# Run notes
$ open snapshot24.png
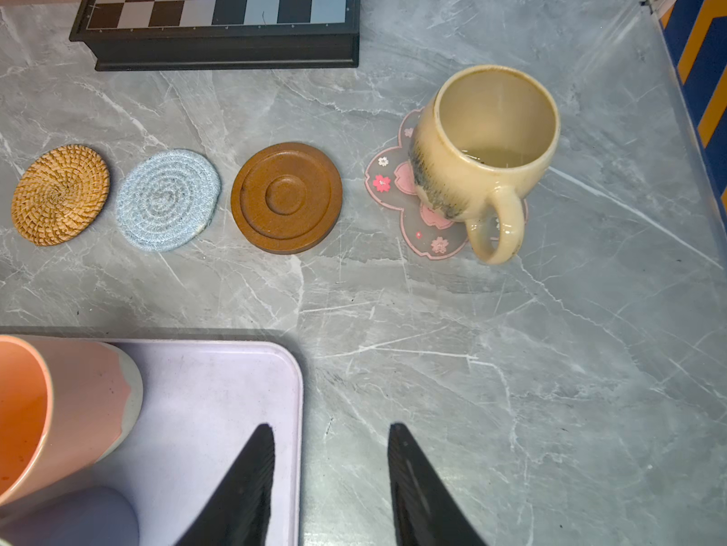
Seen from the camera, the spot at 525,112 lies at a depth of 25 centimeters.
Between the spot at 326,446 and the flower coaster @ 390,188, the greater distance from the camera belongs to the flower coaster @ 390,188.
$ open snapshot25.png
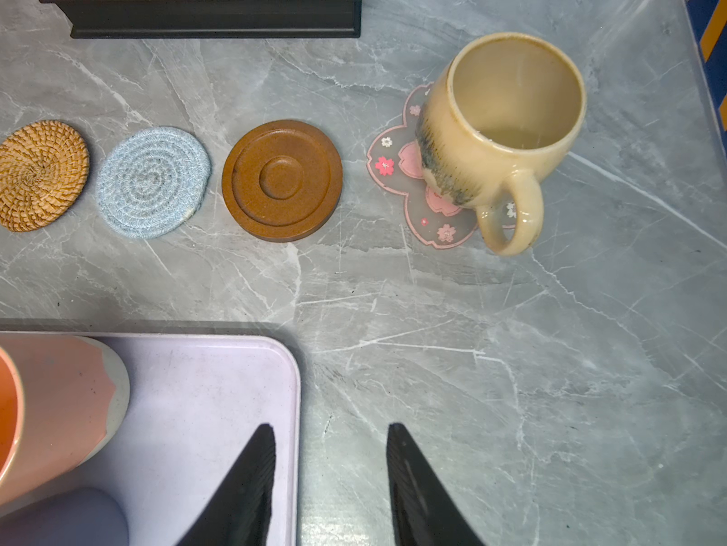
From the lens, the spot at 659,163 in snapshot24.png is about 32 centimeters away.
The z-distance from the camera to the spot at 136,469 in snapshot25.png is 22 centimeters.
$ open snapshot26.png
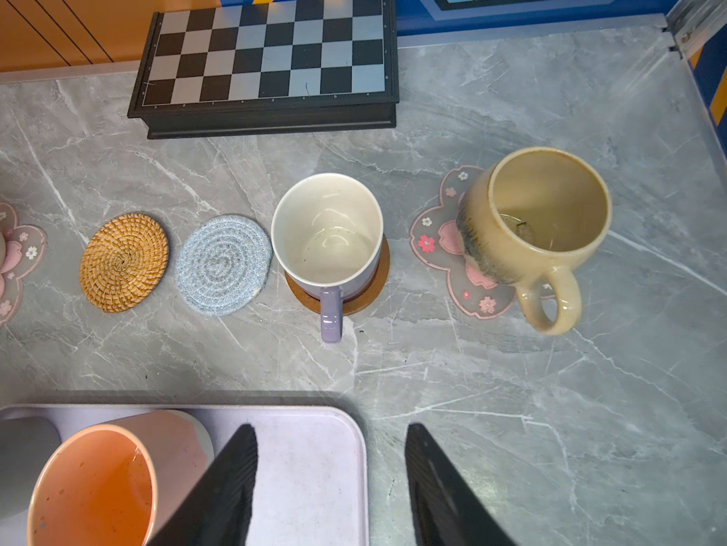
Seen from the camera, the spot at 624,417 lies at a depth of 29 centimeters.
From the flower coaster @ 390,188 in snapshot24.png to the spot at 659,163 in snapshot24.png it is 26 centimeters.
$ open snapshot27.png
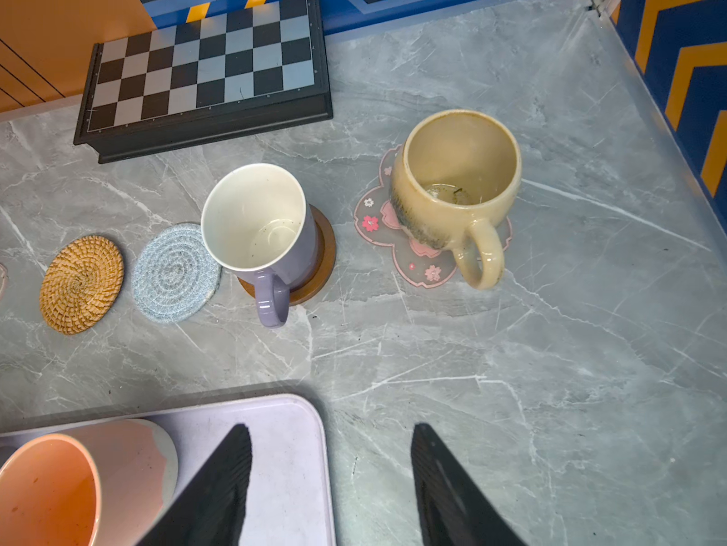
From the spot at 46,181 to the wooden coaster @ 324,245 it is 40 centimeters.
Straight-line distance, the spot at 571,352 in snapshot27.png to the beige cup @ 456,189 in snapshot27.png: 17 centimeters.
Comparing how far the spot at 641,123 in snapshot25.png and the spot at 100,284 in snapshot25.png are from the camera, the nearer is the spot at 100,284 in snapshot25.png.
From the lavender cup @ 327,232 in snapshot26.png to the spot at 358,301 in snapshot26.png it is 7 centimeters.
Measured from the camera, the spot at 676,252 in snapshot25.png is 29 centimeters away.
